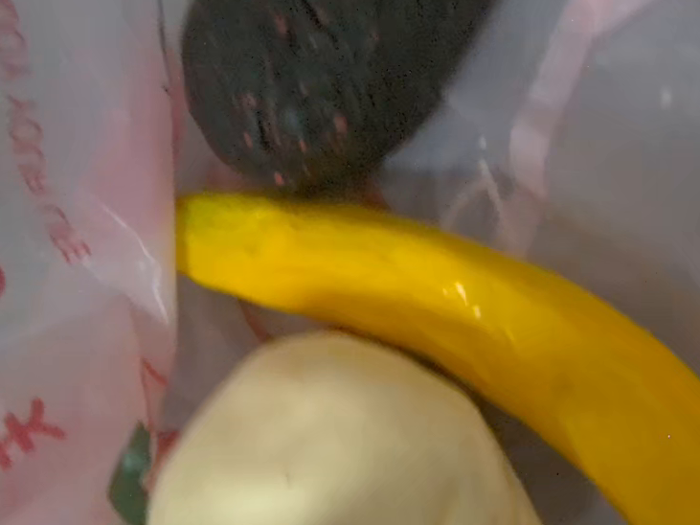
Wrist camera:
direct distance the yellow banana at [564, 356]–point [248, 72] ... 8.7 centimetres
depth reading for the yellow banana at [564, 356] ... 12.3 centimetres
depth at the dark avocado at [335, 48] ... 13.7 centimetres
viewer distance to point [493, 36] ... 15.4 centimetres
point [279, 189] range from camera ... 15.1 centimetres
